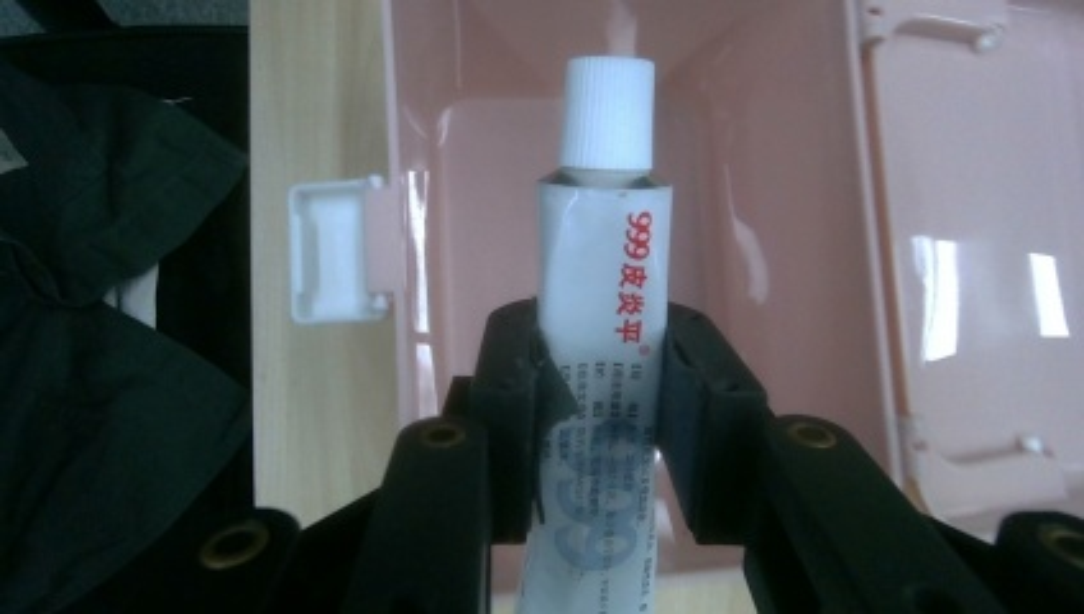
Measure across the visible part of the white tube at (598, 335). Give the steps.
Real span ≈ 2.0 cm
Opposite edges: (541, 333), (664, 339)
Apparent span = √((664 - 541)² + (339 - 333)²) = 123 px
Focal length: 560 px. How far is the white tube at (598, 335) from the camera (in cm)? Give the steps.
Depth = focal length · real span / apparent span = 560 · 2.0 / 123 = 9.1 cm
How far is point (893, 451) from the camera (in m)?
0.185
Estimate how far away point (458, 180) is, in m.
0.293
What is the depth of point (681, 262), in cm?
29.7
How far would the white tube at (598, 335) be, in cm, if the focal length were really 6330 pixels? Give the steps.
Depth = focal length · real span / apparent span = 6330 · 2.0 / 123 = 102.9 cm
